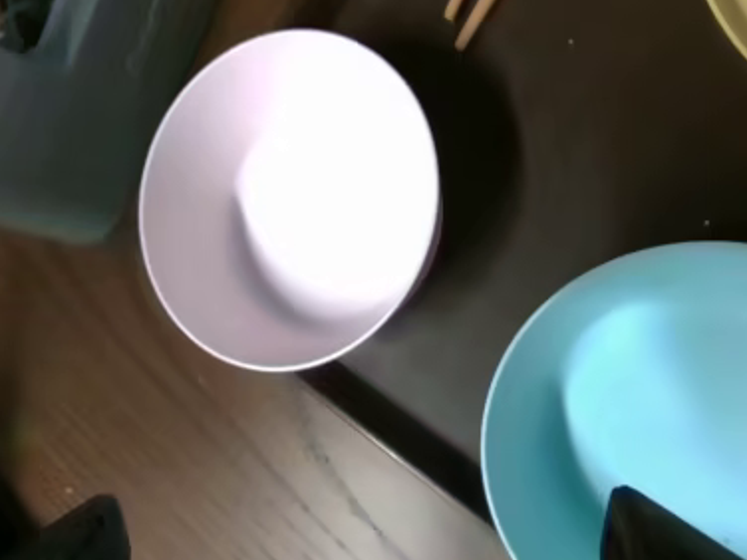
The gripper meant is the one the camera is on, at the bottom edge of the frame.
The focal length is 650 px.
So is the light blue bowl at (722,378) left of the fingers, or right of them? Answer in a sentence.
Aligning the TCP with the light blue bowl requires a shift to the right.
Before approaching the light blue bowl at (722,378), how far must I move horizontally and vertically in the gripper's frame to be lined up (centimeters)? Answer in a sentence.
The in-plane displacement from the gripper axis to the light blue bowl at (722,378) amounts to 11.8 cm to the right and 3.3 cm down.
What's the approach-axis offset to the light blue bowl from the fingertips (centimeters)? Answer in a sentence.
Projected onto the approach axis, the distance from the fingertips to the light blue bowl comes to 10.7 cm.
